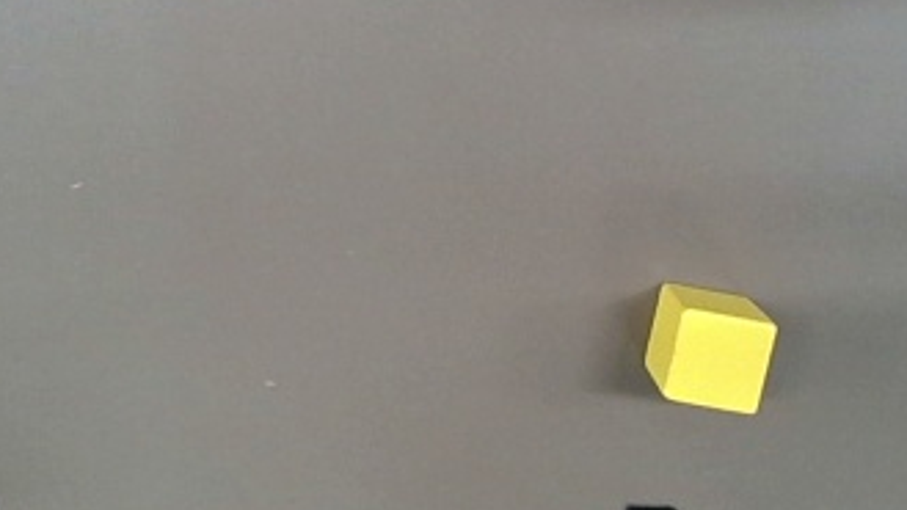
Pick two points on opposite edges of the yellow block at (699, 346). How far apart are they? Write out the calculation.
Actual size ≈ 5.8 cm
Edges: (652, 337), (768, 361)
Apparent size = √((768 − 652)² + (361 − 337)²) = 118 px
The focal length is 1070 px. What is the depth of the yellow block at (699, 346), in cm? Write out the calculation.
Depth = focal length × actual size / apparent size = 1070 × 5.8 / 118 = 52.6 cm
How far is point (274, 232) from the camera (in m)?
0.58
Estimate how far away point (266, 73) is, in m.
0.57
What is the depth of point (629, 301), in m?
0.58
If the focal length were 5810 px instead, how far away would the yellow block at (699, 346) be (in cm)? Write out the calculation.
Depth = focal length × actual size / apparent size = 5810 × 5.8 / 118 = 285.6 cm
